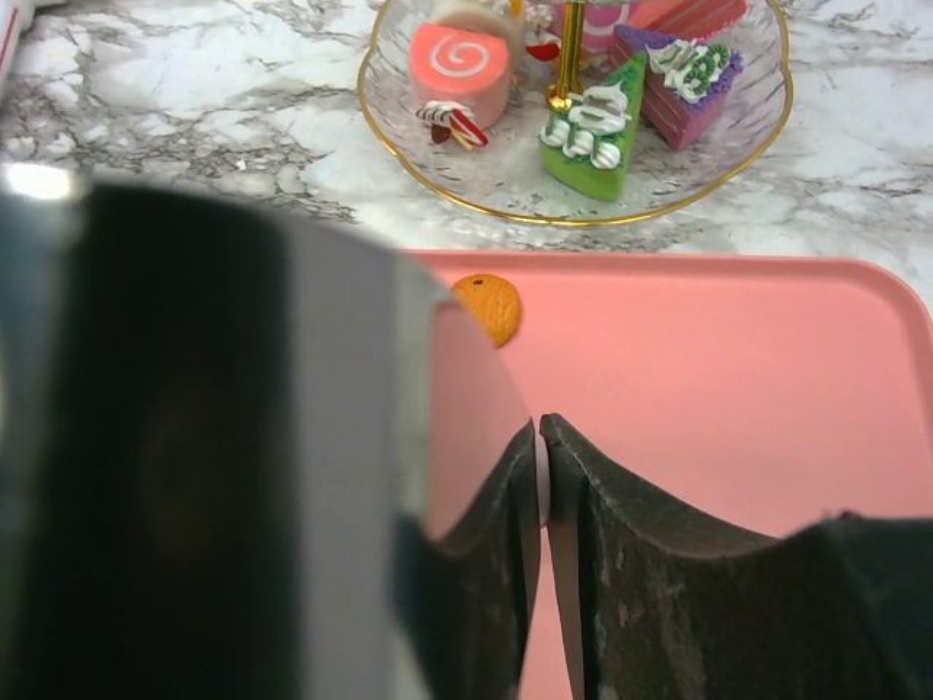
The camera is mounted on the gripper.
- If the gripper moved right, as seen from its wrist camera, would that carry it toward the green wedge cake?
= yes
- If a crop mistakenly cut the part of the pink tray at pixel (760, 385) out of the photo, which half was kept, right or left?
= left
